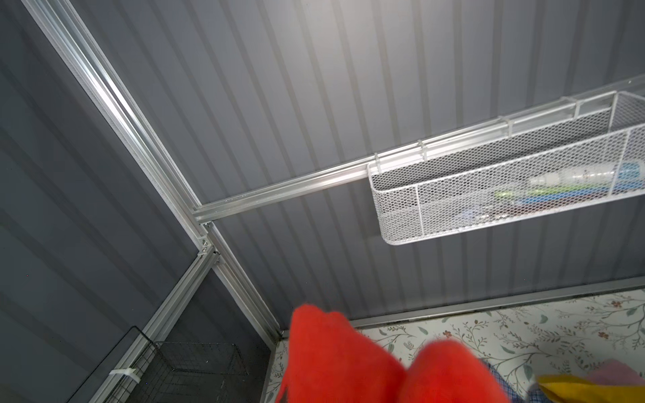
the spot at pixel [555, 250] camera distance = 544 millimeters
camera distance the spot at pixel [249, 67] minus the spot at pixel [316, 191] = -112 millimeters
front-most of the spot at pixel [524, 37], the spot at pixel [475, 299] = the spot at pixel [524, 37]
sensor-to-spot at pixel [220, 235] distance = 594 millimeters
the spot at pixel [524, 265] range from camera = 574 millimeters
